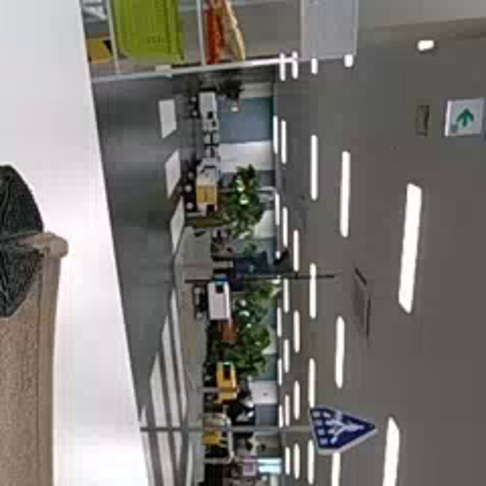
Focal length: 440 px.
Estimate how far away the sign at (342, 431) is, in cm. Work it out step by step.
Physical size ≈ 47.8 cm
Edge pixels: (312, 431), (375, 431)
Size in pixels = 375 − 312 = 63 px
Depth = focal length × physical size / size in pixels = 440 × 47.8 / 63 = 333.8 cm
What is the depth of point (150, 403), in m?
4.779
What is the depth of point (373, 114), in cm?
517.7
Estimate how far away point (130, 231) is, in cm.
436.0
